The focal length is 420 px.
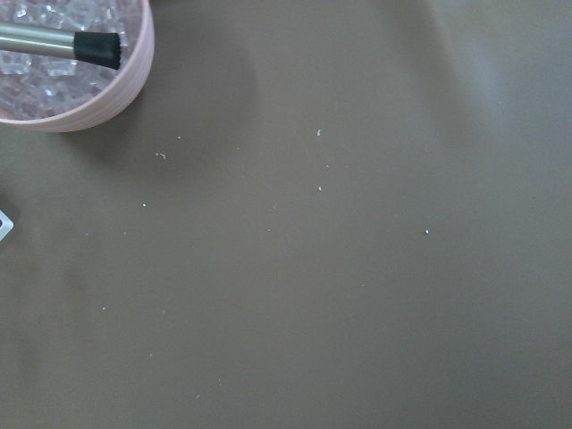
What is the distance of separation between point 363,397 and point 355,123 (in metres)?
0.271

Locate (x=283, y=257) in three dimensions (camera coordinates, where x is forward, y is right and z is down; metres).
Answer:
(0.415, -0.003, 0.041)

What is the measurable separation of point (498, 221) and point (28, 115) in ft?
1.542

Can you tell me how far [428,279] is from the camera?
407mm

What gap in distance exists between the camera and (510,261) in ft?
1.334

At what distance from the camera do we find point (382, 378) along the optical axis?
393 millimetres

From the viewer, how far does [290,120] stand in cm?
43.8

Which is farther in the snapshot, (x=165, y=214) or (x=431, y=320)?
(x=165, y=214)

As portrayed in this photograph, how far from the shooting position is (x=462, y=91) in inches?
17.21

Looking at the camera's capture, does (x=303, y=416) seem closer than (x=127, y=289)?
Yes

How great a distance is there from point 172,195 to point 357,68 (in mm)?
237

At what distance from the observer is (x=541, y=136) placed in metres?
0.426

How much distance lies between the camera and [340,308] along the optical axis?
1.328 feet

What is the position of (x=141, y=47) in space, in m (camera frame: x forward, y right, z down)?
(0.358, -0.125, -0.146)

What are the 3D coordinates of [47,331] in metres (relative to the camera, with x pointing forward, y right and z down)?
(0.411, -0.237, 0.113)

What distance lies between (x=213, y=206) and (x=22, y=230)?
199mm

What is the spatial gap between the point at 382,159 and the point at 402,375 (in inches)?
8.36

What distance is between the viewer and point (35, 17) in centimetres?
40.8

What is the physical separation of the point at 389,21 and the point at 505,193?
22.1cm

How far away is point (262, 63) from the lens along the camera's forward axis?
1.476ft

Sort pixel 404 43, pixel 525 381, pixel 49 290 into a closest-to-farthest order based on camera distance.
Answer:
pixel 525 381 < pixel 49 290 < pixel 404 43

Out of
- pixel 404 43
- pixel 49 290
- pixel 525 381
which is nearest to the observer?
pixel 525 381

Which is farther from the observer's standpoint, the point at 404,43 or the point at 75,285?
the point at 404,43
